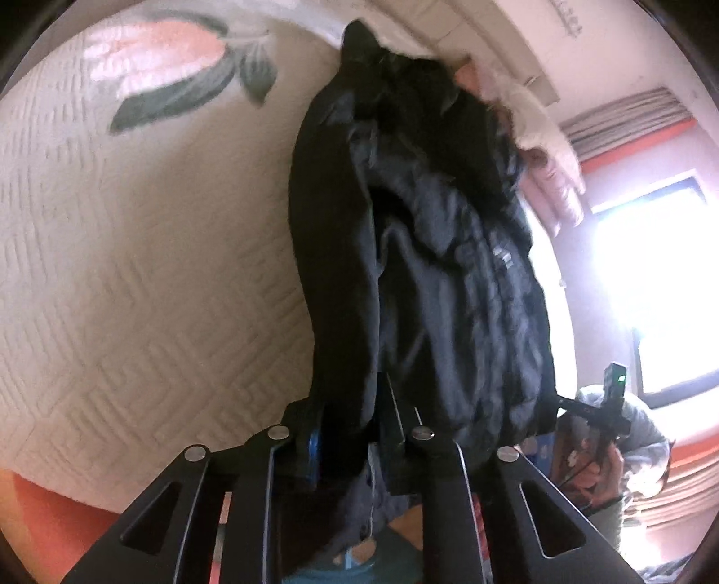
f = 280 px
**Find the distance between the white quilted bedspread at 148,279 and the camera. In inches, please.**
4.2

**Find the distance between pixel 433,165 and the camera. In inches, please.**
11.2

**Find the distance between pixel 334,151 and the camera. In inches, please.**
6.2

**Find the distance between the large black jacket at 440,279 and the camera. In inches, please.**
8.9

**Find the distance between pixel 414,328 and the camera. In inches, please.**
7.1

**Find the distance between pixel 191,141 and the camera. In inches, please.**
5.1

